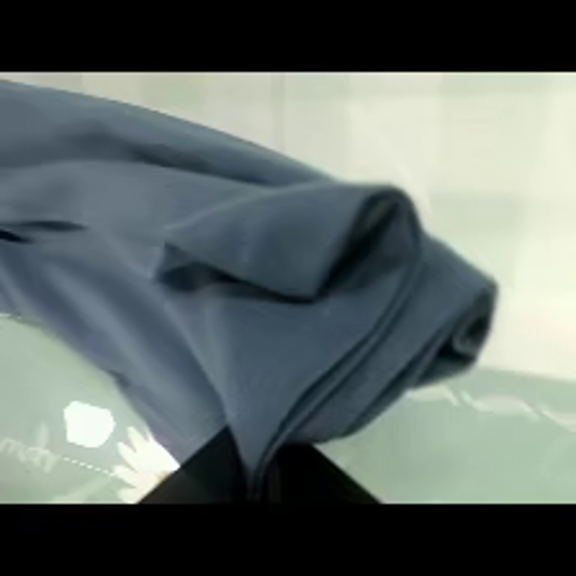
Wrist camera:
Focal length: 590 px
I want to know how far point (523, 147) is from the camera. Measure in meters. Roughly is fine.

Estimated at 0.24 meters.

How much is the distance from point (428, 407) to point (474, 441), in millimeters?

Looks like 28 millimeters.

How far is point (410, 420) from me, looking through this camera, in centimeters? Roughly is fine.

It's roughly 32 centimeters from the lens.

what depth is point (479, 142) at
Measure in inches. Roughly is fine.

Somewhere near 10 inches.

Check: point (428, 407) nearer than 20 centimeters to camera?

nope

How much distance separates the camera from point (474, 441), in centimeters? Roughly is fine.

Point (474, 441) sits about 30 centimeters away.

